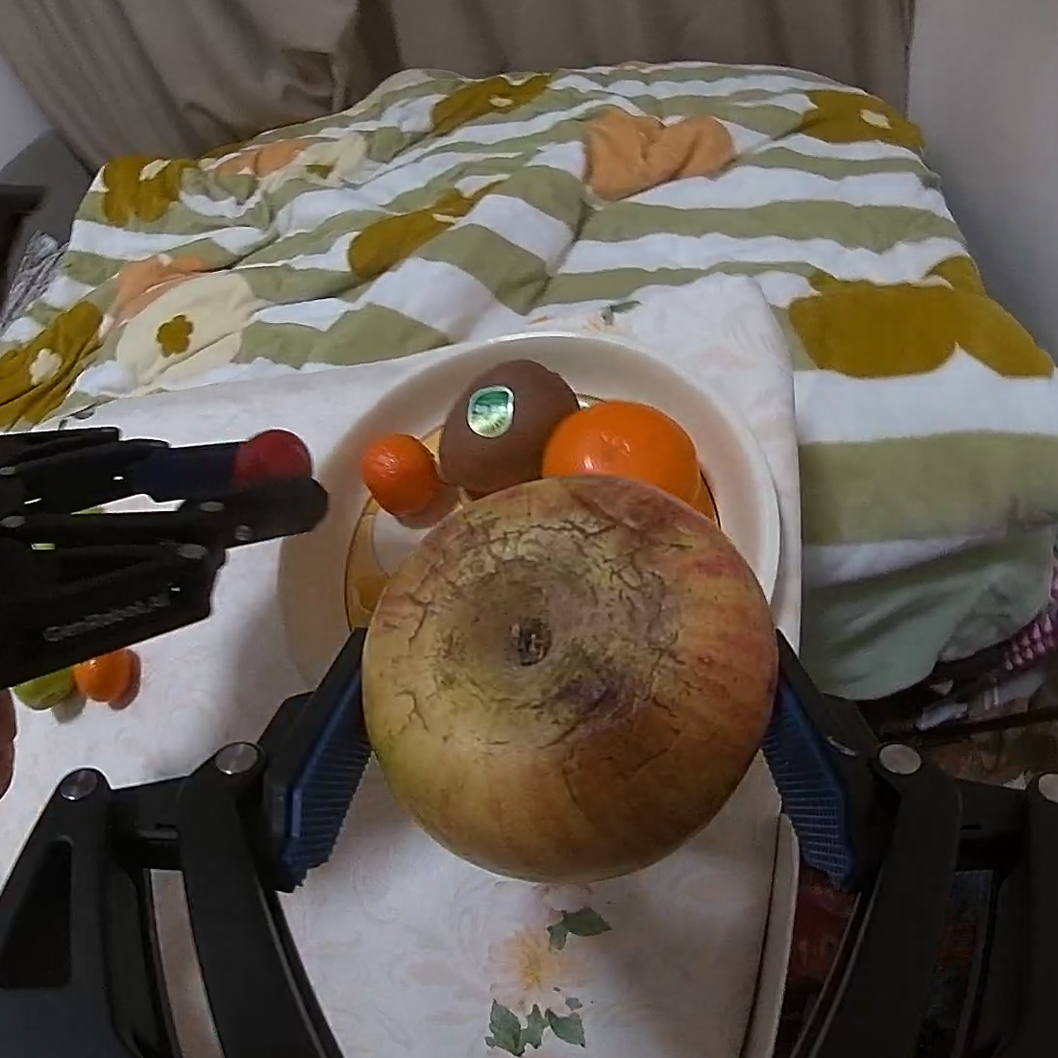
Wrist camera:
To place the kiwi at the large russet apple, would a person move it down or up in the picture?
Down
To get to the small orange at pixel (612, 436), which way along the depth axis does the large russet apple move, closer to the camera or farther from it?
Farther
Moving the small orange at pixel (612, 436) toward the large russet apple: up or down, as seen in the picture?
Down
